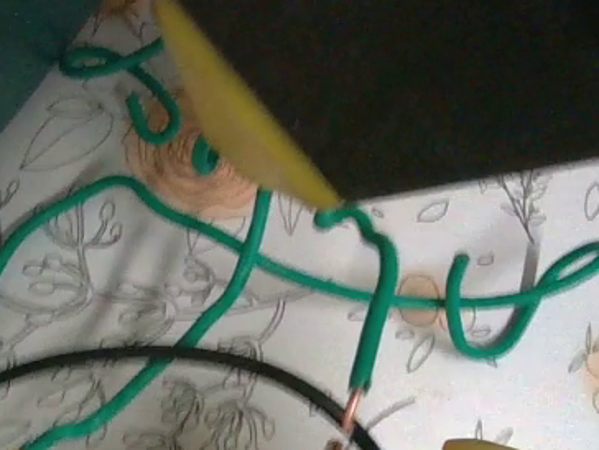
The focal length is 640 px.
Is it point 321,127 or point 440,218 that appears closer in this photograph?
point 321,127

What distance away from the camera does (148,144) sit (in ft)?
0.521

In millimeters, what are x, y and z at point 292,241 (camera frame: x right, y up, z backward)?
(-2, -4, -158)

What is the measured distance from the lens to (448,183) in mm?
67

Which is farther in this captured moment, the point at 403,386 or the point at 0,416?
the point at 403,386

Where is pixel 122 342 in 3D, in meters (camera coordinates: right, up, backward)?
(-0.040, -0.026, -0.140)

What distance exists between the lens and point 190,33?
0.250 feet

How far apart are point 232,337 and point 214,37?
86mm

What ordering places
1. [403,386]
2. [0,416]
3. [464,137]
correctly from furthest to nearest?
1. [403,386]
2. [0,416]
3. [464,137]

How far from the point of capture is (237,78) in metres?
0.075

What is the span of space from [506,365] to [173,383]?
79 mm

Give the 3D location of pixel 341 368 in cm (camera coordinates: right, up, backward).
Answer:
(0.9, -3.3, -14.9)

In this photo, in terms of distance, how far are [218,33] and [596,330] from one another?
0.133 meters

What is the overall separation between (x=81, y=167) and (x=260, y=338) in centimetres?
6.0

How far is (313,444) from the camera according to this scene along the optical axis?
0.463ft

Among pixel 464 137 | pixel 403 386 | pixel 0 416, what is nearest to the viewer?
pixel 464 137

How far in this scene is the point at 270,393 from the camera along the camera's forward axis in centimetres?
14.3

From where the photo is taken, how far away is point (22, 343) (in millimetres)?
135

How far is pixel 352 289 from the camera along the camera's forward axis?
15.6 centimetres

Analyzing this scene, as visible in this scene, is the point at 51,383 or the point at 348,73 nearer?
the point at 348,73

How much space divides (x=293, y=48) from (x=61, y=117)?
106mm

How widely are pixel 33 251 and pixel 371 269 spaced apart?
0.081m

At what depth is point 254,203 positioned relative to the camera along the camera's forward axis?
156mm
